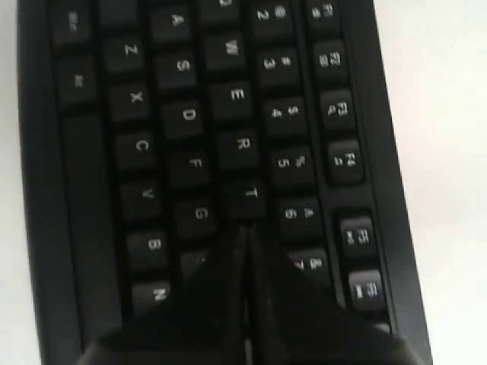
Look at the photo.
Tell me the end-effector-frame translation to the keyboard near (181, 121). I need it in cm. left 2.4 / up 4.1 / forward 3.5
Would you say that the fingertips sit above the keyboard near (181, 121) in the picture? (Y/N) N
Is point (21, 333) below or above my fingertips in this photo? below
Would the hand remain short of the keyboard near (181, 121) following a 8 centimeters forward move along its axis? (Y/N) N
